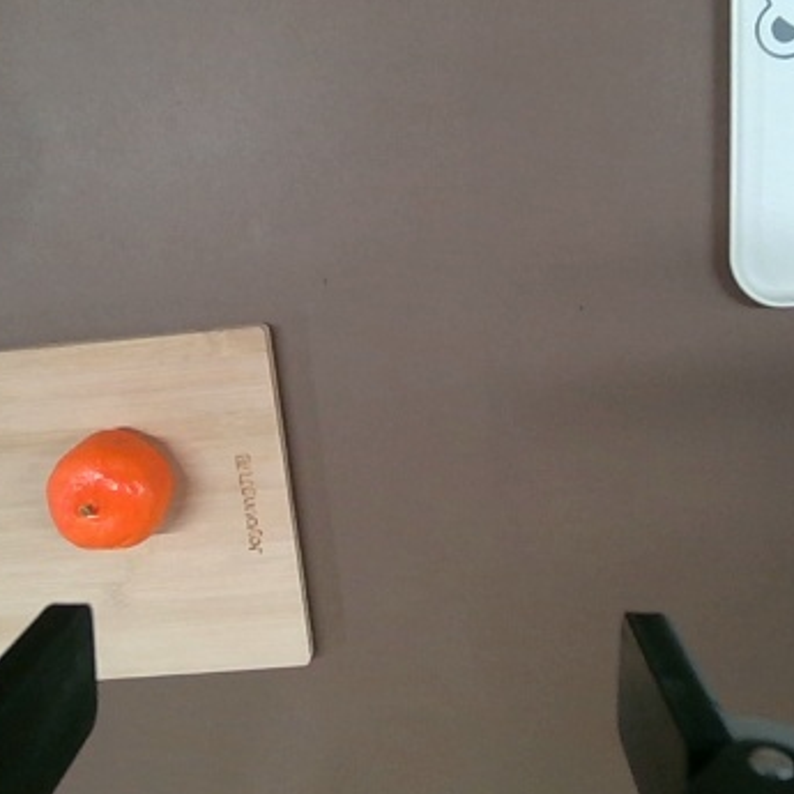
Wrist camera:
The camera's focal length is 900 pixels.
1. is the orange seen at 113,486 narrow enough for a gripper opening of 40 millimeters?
No
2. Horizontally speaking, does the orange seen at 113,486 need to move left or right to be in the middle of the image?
Right
